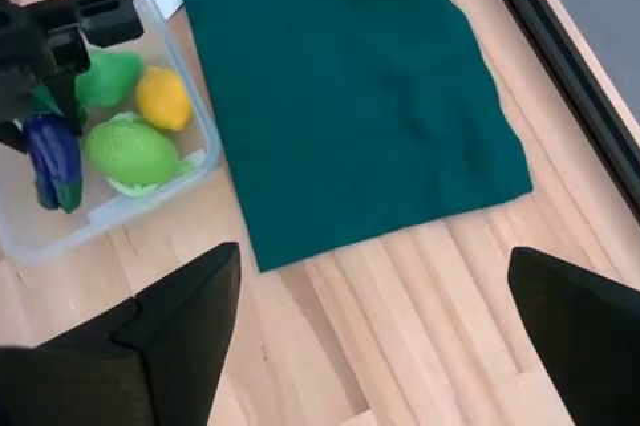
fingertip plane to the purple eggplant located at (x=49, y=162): 19.1 centimetres
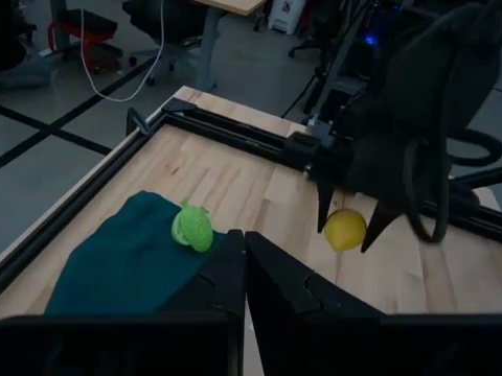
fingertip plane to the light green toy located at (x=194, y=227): 33.5 centimetres
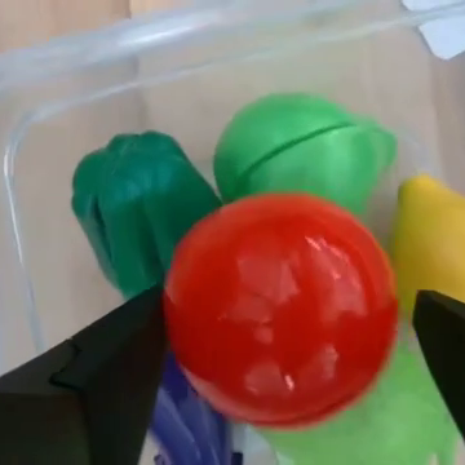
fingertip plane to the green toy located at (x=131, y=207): 1.1 centimetres
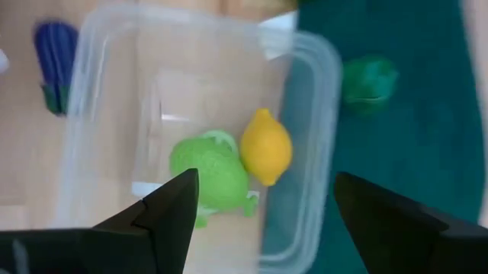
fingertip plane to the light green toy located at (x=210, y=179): 6.4 centimetres
